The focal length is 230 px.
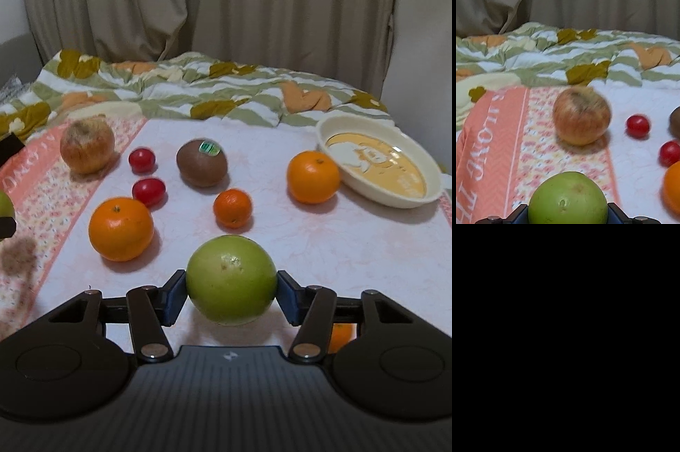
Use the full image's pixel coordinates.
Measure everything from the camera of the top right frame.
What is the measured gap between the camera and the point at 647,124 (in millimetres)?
296

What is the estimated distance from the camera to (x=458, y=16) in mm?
1226

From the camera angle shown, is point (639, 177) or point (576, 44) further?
point (576, 44)

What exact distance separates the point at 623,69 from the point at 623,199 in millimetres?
635

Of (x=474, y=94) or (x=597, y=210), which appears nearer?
(x=597, y=210)

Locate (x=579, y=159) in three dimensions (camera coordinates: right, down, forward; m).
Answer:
(0.014, 0.056, 0.274)

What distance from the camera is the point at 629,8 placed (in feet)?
4.64

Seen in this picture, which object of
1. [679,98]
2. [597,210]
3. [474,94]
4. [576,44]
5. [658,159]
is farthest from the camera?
[576,44]

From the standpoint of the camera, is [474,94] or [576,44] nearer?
[474,94]

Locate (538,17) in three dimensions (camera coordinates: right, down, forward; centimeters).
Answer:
(-18.2, -60.8, 140.4)

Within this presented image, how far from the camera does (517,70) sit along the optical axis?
894 millimetres

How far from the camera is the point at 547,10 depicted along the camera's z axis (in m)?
1.39

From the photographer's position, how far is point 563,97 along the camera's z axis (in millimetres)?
274

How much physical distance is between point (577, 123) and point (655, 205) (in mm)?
122

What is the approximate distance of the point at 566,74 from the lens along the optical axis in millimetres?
833

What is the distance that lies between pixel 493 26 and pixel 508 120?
47.68 inches

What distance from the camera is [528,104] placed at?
37.1 cm

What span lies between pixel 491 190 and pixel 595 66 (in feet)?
2.28

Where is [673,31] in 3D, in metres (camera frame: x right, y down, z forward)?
(0.743, -0.606, 1.504)

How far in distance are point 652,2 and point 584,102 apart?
4.772 ft

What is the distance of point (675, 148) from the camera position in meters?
0.26

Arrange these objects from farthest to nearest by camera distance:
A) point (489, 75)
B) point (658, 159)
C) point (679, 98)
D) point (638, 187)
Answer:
1. point (489, 75)
2. point (679, 98)
3. point (658, 159)
4. point (638, 187)

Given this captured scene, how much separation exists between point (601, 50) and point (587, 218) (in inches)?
39.25
